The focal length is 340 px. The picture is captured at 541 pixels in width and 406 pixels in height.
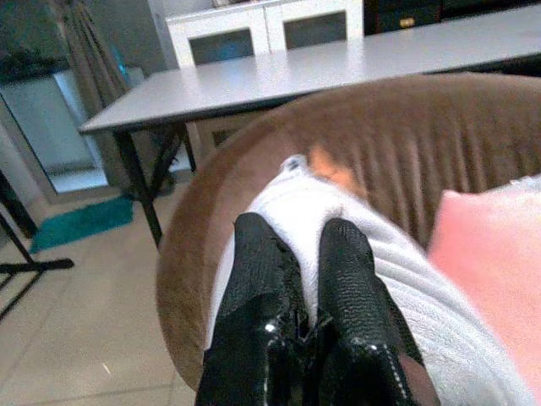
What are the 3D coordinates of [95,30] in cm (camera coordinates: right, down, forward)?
(-71.5, -68.5, 138.7)

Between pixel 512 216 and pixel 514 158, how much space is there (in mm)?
212

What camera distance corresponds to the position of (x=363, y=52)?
3.101 feet

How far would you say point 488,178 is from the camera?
21.73 inches

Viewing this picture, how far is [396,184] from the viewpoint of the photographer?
0.581 metres

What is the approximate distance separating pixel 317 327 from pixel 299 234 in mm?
23

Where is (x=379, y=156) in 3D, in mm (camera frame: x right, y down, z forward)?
(181, -73, 581)

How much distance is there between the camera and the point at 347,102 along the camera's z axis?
604 millimetres

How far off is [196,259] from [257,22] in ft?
3.399

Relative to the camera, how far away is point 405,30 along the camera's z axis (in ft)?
3.721

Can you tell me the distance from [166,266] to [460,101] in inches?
20.91

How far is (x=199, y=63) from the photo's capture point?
1.263m

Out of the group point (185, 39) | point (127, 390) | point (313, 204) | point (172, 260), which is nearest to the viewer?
point (313, 204)

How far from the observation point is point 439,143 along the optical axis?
572 mm

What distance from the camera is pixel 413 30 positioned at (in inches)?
43.60

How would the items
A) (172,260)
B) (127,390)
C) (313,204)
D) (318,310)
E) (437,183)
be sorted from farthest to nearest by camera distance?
(127,390)
(437,183)
(172,260)
(313,204)
(318,310)

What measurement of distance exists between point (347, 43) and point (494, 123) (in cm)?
65.4

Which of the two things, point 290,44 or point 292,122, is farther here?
point 290,44

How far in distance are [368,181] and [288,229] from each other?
527 mm

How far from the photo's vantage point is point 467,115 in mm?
566

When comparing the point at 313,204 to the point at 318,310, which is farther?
the point at 313,204

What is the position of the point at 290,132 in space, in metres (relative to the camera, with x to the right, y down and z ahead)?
(0.031, -0.114, 0.580)

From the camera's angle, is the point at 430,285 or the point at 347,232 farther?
the point at 430,285
